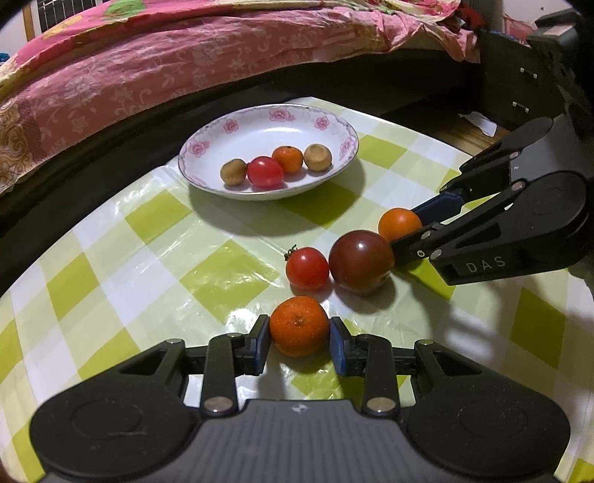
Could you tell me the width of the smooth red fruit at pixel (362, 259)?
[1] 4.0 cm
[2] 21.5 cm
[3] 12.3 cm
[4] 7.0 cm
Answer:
[1]
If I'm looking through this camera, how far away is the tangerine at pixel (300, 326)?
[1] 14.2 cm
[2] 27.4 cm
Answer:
[1]
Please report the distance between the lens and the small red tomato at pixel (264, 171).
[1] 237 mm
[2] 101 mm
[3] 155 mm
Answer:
[1]
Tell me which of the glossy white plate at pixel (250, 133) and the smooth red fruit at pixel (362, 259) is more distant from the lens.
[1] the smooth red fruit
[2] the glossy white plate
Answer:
[2]
